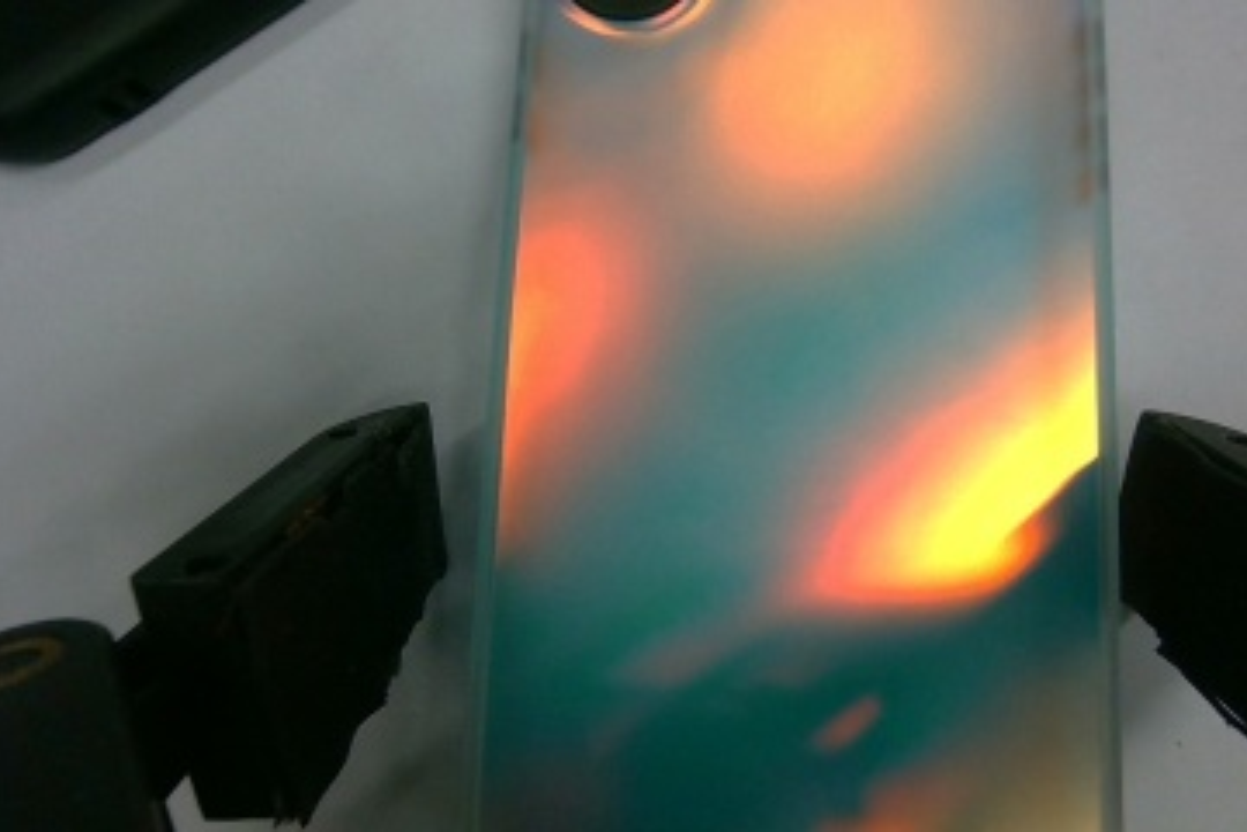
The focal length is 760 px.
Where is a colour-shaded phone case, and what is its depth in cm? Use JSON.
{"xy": [801, 587], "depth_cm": 8.4}
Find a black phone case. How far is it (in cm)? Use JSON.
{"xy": [77, 60], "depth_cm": 9.7}
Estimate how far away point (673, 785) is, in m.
0.081
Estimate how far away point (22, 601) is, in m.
0.096
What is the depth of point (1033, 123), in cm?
10.1
